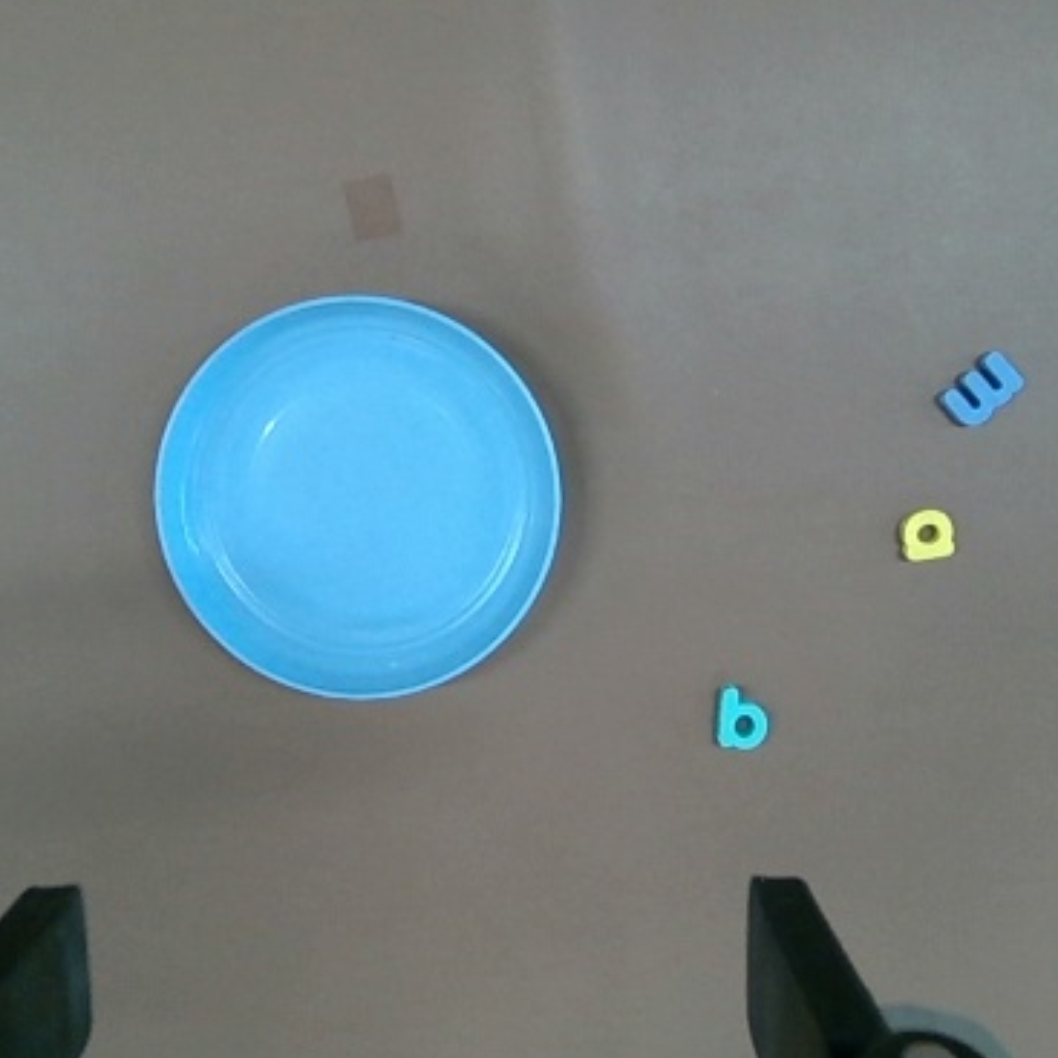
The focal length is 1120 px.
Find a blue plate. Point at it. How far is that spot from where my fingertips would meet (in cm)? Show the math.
Where the fingertips would meet: pixel (423, 902), depth ≈ 16.4 cm
Blue plate: pixel (358, 474), depth ≈ 55.9 cm
Ahead = object depth - fingertip depth = 55.9 - 16.4 = 39.5 cm
Right of the fingertips ≈ -5.7 cm
Down from the fingertips ≈ -6.5 cm
Total distance = √(ahead² + right² + down²) = √(39.5² + (-5.7)² + (-6.5)²) = 40.4 cm
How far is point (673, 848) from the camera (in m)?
0.59
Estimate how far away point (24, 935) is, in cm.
13.3
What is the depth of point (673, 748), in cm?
58.0
